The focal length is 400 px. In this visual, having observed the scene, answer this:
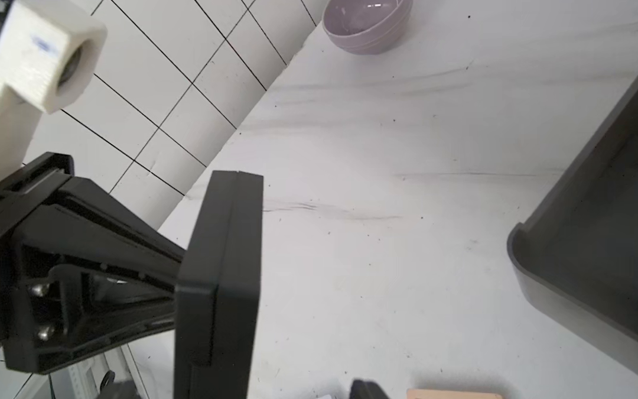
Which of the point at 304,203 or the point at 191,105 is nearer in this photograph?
the point at 304,203

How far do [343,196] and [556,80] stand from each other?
0.777ft

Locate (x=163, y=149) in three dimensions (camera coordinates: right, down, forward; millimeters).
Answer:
(-244, -72, 585)

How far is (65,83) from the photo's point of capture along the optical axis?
0.118 metres

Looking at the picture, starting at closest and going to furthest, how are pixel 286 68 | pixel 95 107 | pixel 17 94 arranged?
pixel 17 94
pixel 95 107
pixel 286 68

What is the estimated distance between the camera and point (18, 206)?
0.442ft

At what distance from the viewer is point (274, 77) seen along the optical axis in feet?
2.184

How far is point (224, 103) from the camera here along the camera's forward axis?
2.042ft

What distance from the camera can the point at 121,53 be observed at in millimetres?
487

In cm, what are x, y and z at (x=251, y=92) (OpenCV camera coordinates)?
(-11.6, -16.7, 64.6)

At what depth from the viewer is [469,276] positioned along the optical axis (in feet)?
1.301

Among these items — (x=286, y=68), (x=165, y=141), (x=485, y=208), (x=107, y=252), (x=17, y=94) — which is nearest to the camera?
(x=17, y=94)

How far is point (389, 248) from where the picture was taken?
43.9 centimetres

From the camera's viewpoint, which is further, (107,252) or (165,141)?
(165,141)

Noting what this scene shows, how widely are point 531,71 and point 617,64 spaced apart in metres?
0.066

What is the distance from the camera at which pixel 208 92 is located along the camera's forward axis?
596mm

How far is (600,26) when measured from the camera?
1.477 feet

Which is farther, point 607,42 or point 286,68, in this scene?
point 286,68

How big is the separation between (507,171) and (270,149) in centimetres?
30.1

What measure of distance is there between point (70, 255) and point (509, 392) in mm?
339

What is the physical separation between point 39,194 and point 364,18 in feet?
1.747

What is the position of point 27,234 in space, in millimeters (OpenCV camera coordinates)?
(-107, 12, 129)

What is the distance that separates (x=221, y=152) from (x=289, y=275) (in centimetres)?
25.3
